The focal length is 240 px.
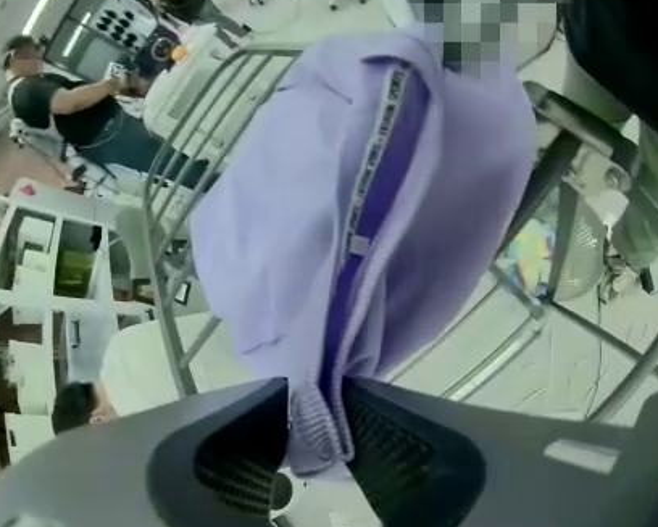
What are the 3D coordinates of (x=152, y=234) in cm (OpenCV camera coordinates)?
(-36.9, -6.0, 43.4)

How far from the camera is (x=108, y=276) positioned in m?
1.438

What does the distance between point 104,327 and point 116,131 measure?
1.181 meters

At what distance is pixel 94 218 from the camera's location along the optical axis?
1.667 metres

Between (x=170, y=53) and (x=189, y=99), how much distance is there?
1.019ft

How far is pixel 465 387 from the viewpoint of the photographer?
84.1 centimetres

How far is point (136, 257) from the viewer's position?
1027 millimetres

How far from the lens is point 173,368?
11.21 inches

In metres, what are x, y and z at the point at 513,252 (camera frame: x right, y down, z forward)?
(0.661, -0.038, 0.758)

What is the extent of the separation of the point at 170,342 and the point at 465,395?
1013mm

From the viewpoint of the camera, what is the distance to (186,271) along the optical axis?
311mm

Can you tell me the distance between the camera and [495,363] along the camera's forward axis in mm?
790

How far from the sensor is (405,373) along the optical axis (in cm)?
95.6

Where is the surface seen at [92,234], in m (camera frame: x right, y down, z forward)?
(-2.090, -0.253, 1.601)

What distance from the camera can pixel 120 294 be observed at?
1845 mm
